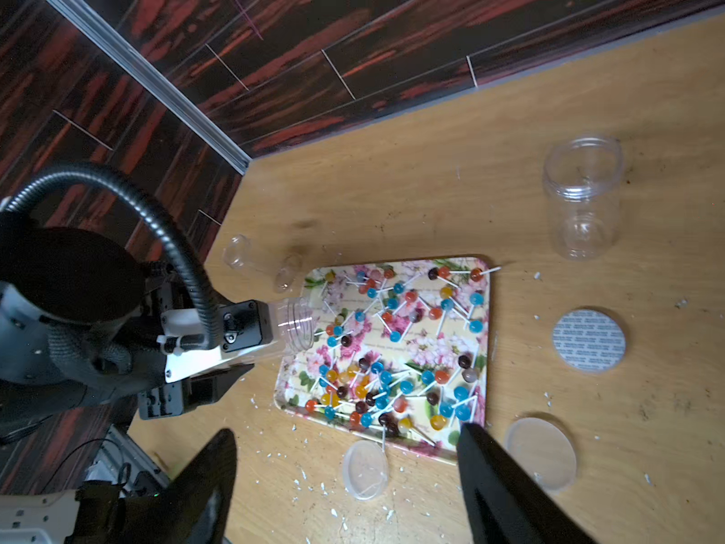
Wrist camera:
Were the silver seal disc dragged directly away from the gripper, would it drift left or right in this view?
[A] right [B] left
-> [A]
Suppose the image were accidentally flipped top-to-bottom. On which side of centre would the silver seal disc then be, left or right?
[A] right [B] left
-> [A]
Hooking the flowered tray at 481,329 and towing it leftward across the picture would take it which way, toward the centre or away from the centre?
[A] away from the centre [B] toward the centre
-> [B]
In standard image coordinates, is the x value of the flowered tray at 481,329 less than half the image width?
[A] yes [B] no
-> [B]
